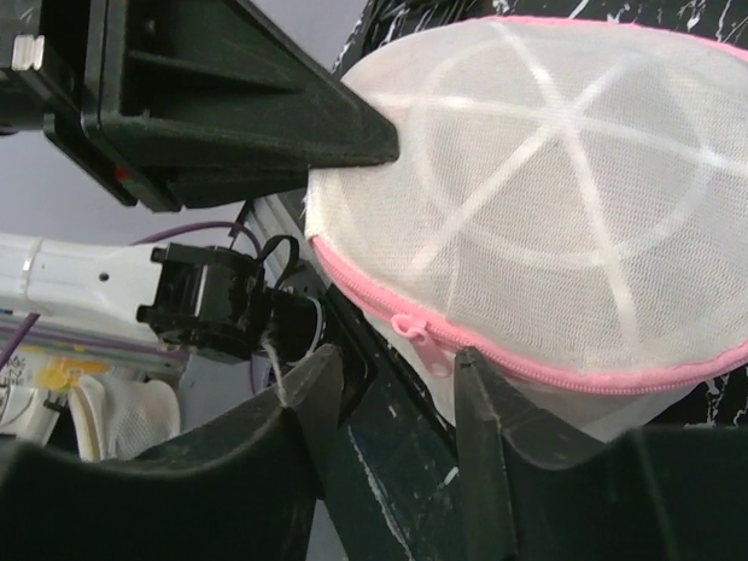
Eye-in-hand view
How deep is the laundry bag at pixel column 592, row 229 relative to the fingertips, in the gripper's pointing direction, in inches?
It's 1.0in.
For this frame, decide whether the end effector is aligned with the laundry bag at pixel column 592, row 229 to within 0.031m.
No.
